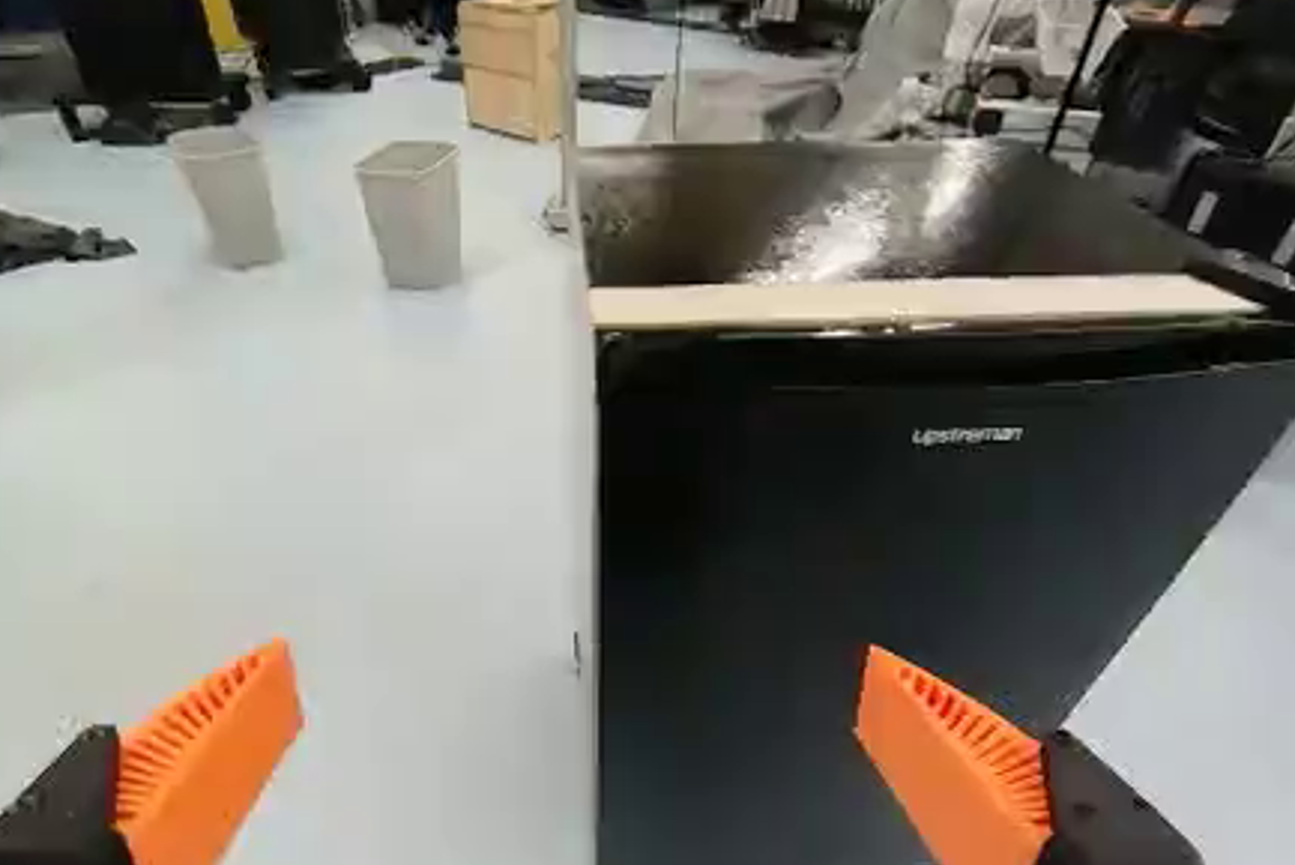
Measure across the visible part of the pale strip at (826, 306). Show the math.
True size ≈ 42.5 cm
Opposite edges: (590, 313), (1242, 296)
Apparent size = √((1242 - 590)² + (313 - 296)²) = 652 px
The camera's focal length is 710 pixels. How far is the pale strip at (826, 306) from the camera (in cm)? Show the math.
Distance = focal length × true size / apparent size = 710 × 42.5 / 652 = 46.3 cm
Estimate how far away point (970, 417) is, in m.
0.44
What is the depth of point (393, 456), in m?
1.58
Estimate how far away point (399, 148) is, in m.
2.03
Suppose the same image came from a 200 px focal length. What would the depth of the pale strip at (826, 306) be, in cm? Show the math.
Distance = focal length × true size / apparent size = 200 × 42.5 / 652 = 13.0 cm
